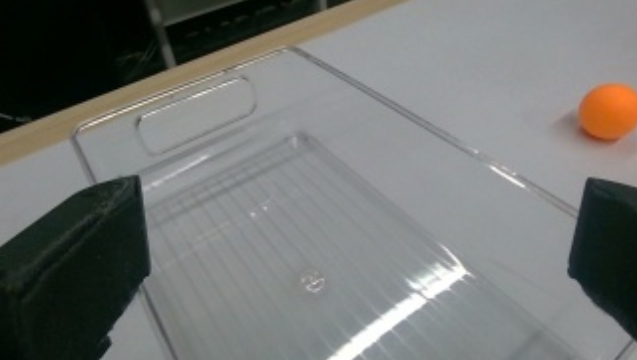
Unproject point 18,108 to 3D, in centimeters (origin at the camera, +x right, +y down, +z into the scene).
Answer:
(-95.9, -23.0, 137.0)

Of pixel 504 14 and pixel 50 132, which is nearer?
pixel 50 132

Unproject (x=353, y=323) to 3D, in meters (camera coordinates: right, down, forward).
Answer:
(0.019, 0.077, 0.236)

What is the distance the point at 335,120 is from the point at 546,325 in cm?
21.9

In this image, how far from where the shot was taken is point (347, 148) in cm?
34.4

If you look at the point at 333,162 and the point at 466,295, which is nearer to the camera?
the point at 466,295

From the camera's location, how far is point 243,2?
2127mm

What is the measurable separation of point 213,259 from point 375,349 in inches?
4.44

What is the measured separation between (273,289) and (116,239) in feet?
0.611

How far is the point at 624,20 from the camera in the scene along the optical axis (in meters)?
0.462

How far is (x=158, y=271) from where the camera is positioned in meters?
0.271

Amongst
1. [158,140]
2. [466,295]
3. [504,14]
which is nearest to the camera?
[466,295]

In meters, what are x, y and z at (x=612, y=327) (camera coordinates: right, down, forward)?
(0.151, 0.076, 0.223)

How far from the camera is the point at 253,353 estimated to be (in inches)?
8.98

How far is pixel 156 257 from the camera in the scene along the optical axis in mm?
278

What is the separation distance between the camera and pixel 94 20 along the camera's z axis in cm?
126.1

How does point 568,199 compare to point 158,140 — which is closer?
point 568,199

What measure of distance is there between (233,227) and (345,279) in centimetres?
8.5

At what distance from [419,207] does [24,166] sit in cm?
32.2

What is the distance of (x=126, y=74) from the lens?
1.783 meters

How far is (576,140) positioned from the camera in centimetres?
32.9

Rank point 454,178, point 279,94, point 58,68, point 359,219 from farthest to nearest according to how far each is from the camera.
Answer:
point 58,68 > point 279,94 > point 454,178 > point 359,219

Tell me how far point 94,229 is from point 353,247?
0.212m
